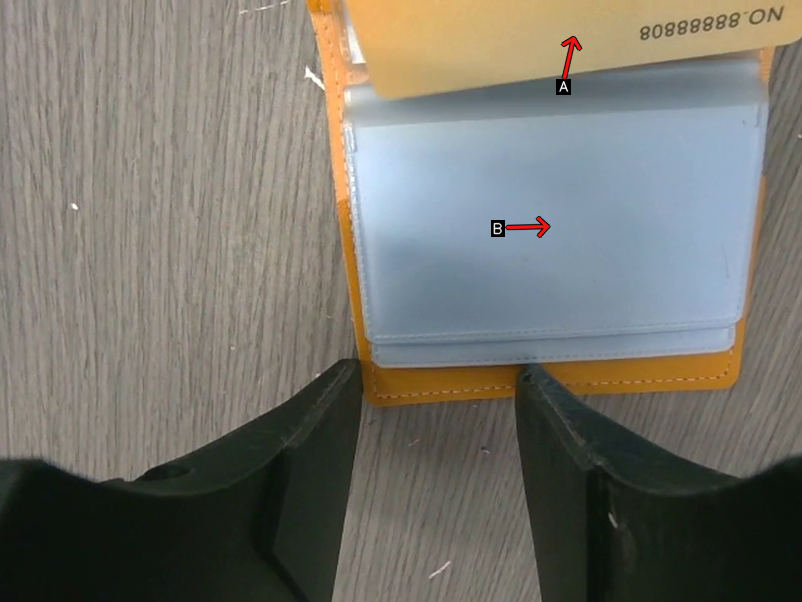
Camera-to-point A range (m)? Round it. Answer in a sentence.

The depth of point A is 0.10 meters.

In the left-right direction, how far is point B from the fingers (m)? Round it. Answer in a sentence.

Taken left-right from the claw, point B is located 0.03 meters right.

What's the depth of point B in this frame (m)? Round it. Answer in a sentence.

Relative to the camera, point B sits at a depth of 0.12 meters.

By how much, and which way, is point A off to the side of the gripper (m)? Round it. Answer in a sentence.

I need to move sideways to line up with point A, and the move is 0.03 meters right.

